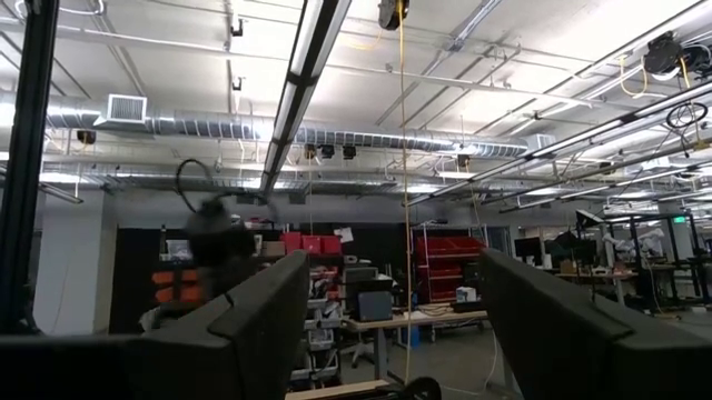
Of the surface at x=50, y=175 and the surface at x=76, y=66, nearest the camera position is the surface at x=76, y=66.
The distance between the lens and the surface at x=358, y=163 is 4.87 m.
The surface at x=384, y=125 has a depth from the camera of 4.12 m.
Along the camera's viewing axis, the surface at x=418, y=86 is 3.46 m out.
The distance from the camera to the surface at x=149, y=205 comes out to 4.84 m.
Measured from the camera, the surface at x=471, y=346 is 4.29 m away.
